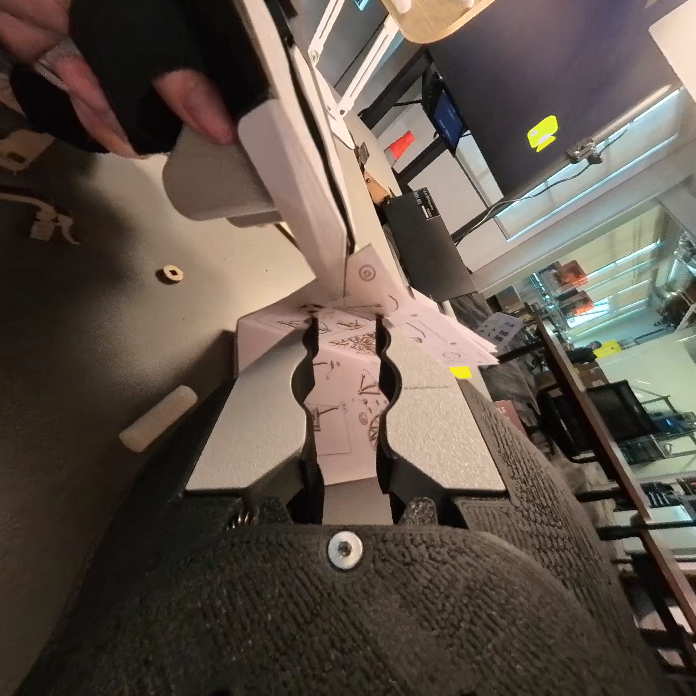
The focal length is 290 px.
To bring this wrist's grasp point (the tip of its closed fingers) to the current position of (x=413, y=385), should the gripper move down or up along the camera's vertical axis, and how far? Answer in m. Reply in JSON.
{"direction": "down", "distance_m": 0.026}

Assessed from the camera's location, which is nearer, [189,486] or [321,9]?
[189,486]

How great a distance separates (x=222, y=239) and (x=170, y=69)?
10.8cm

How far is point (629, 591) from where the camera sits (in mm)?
3272

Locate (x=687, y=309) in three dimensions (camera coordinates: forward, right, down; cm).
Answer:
(489.0, 567.9, -64.0)

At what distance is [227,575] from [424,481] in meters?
0.04

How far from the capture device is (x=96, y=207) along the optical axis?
0.14 metres

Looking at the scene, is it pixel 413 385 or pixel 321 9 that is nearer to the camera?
pixel 413 385

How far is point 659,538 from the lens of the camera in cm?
152.9

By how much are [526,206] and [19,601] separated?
17.514ft

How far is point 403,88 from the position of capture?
137.3 centimetres

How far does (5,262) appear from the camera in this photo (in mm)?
102

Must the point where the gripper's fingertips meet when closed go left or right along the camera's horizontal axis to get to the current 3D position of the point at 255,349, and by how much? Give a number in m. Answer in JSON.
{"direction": "left", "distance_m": 0.048}

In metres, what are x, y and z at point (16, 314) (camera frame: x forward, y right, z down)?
(0.099, -0.112, -0.011)

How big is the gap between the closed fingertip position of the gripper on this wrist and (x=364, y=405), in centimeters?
7.3

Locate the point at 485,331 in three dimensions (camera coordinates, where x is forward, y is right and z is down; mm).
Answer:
(2280, 1077, -129)

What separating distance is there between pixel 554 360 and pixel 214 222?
247.0 centimetres

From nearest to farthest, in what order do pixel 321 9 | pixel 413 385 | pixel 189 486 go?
1. pixel 189 486
2. pixel 413 385
3. pixel 321 9

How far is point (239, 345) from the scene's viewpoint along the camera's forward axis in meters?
0.15

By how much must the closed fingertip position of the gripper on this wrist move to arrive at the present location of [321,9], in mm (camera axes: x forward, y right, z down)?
(1870, -184, -2333)

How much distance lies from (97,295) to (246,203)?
7.4cm

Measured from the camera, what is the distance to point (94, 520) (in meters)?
0.09

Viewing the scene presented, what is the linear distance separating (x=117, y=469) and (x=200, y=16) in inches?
5.25

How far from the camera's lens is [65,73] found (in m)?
0.10

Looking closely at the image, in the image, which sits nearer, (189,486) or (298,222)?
(189,486)

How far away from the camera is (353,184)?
43.2cm

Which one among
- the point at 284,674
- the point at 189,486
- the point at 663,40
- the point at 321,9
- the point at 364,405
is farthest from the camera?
the point at 321,9
